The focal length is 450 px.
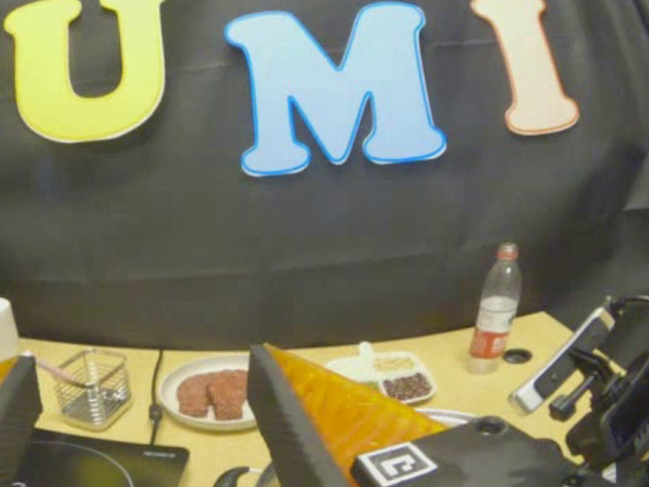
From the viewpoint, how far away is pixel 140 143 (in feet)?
2.33

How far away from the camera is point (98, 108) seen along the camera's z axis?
677 millimetres

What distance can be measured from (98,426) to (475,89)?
0.91 meters

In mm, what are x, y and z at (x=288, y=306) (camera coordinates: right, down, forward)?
(-60, 130, 812)

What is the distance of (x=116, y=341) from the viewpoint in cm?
78.8

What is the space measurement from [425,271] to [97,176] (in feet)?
2.12

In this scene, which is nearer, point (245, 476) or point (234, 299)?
point (245, 476)

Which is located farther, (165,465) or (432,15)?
(432,15)

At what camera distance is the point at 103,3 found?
0.63 m

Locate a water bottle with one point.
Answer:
[496, 306]

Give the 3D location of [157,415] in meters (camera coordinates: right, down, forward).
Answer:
(-0.205, 0.285, 0.557)

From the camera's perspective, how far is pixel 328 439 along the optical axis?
0.11 metres

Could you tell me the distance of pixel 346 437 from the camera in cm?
10.6

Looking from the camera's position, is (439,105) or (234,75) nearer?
(234,75)

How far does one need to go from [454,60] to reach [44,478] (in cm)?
97.1

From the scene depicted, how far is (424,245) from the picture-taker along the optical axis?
0.82 metres

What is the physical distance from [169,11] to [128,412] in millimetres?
795

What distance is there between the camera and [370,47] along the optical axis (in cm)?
75.4

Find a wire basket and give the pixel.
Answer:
(90, 386)
